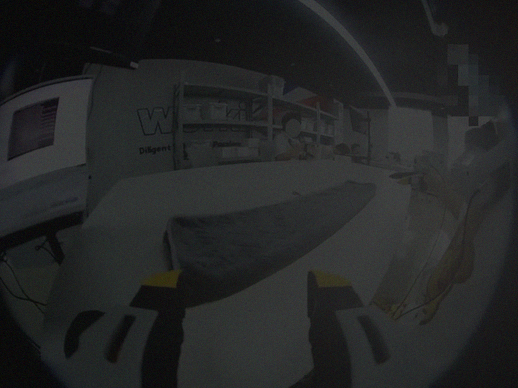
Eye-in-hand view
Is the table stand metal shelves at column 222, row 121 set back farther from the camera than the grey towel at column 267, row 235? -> yep
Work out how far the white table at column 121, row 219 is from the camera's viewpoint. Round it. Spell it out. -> thirty-five centimetres
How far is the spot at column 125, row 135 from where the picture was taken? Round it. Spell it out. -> one hundred eighty-three centimetres
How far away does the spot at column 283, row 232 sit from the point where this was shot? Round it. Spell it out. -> twenty-nine centimetres
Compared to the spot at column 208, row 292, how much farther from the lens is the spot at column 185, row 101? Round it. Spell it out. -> two hundred nine centimetres
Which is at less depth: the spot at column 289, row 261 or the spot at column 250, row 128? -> the spot at column 289, row 261
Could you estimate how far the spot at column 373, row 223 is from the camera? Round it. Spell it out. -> thirty-four centimetres
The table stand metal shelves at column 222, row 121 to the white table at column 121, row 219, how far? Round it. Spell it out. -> two hundred nine centimetres
